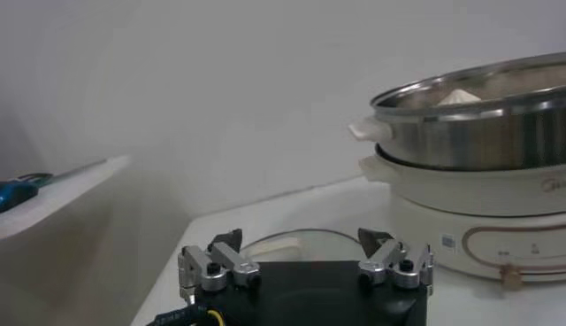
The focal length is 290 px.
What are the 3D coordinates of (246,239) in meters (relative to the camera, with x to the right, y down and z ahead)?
(-0.075, 0.147, 0.599)

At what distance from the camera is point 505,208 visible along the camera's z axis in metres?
0.30

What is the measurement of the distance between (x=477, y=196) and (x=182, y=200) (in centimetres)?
66.5

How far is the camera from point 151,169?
0.74 metres

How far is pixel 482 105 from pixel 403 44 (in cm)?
44.6

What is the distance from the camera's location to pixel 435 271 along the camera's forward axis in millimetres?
374

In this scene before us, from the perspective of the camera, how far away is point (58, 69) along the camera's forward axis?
2.192 ft

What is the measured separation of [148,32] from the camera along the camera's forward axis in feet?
2.12

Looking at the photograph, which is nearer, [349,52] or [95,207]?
[349,52]

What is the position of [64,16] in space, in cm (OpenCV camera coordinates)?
(-48.1, -33.1, 63.5)

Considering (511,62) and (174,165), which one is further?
(174,165)

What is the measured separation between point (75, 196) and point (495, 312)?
0.57 m

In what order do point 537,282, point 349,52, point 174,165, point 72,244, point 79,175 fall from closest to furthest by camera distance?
point 537,282 < point 79,175 < point 349,52 < point 174,165 < point 72,244

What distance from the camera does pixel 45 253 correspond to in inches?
31.76

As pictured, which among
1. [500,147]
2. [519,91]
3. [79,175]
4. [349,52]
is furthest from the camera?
[349,52]

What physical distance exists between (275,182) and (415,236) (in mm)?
421

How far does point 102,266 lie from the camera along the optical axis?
82.2 centimetres

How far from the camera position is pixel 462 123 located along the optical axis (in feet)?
0.95

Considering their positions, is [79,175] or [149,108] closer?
[79,175]

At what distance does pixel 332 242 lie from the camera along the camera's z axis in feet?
1.64

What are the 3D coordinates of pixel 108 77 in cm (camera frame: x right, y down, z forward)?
(-40.8, -21.0, 67.5)

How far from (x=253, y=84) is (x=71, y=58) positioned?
420 millimetres

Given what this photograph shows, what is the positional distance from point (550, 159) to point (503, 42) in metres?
0.54
